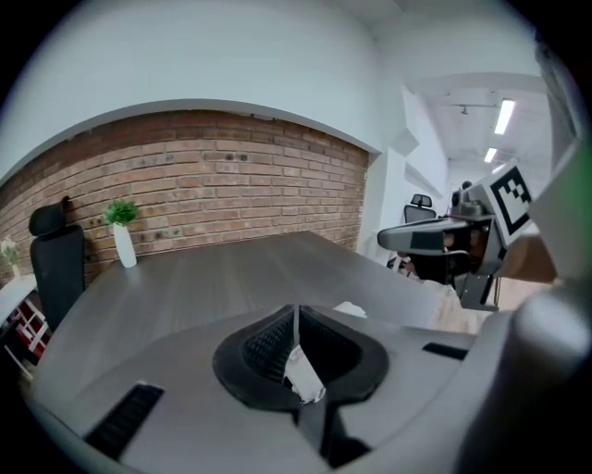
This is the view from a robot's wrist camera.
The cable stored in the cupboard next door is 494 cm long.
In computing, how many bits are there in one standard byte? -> There are eight bits in one standard byte.
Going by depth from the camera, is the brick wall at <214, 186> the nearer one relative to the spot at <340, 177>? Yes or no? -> yes
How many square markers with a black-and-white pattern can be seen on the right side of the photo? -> There is one square marker with a black-and-white pattern.
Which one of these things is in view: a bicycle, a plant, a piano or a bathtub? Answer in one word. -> Plant
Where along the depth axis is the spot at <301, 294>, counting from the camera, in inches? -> Depth: 14.9 inches.
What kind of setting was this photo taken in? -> It was taken indoors, in a room that looks like an office or workspace.
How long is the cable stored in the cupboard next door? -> The cable is 494 cm long.
